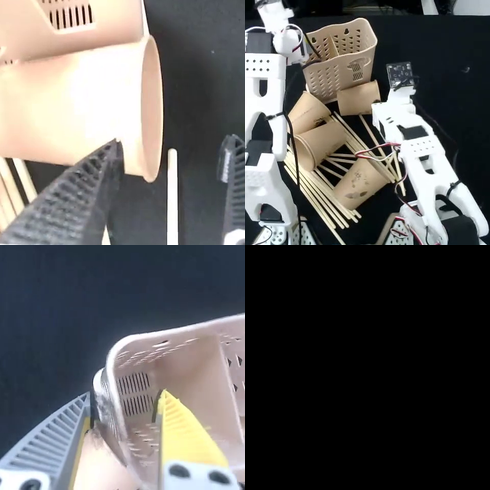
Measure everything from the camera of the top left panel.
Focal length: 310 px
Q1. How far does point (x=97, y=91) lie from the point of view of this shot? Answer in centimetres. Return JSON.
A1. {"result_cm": 13.9}

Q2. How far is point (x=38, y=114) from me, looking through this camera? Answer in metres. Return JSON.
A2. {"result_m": 0.151}

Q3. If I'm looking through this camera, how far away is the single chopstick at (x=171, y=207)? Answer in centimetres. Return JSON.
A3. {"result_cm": 18.1}

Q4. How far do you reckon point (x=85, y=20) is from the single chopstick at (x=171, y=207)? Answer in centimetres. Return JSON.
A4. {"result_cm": 13.3}

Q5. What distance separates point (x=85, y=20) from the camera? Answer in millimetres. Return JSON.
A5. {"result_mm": 209}

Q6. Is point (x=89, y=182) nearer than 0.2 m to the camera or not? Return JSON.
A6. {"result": true}

